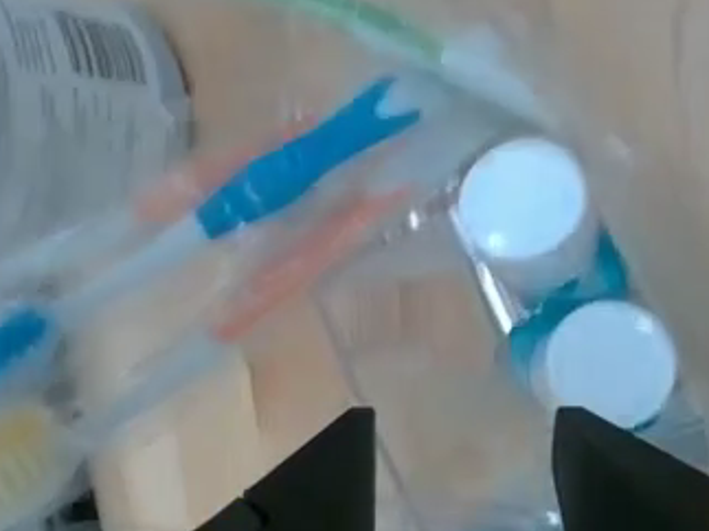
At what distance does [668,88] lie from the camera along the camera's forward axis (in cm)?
19.4

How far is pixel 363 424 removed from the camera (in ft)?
0.323

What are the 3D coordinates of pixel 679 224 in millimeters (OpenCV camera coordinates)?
(91, -11, 195)

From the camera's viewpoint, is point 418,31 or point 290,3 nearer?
point 418,31

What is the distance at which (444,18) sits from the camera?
0.230 m

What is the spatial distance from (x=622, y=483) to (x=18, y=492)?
9.8 centimetres

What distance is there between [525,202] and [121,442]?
26.2cm

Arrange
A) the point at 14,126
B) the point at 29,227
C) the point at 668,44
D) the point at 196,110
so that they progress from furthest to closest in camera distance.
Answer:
1. the point at 196,110
2. the point at 29,227
3. the point at 14,126
4. the point at 668,44

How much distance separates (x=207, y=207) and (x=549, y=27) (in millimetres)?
123

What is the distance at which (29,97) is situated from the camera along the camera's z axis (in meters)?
0.231

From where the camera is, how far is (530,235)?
13.5 centimetres

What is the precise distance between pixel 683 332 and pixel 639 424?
83 millimetres

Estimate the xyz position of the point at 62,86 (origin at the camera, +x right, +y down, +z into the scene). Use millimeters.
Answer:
(-95, -58, 241)

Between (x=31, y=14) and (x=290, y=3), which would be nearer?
(x=31, y=14)

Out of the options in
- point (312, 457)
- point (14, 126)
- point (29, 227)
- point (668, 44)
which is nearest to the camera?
point (312, 457)

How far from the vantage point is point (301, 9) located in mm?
259

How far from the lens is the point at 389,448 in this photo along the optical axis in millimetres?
253

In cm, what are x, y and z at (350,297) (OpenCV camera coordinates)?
(-0.1, 1.2, 25.8)

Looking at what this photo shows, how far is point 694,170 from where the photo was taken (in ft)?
0.629

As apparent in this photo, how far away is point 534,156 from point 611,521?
2.99 inches

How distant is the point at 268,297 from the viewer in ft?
0.914

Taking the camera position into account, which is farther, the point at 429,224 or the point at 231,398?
the point at 231,398

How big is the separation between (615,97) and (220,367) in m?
0.183
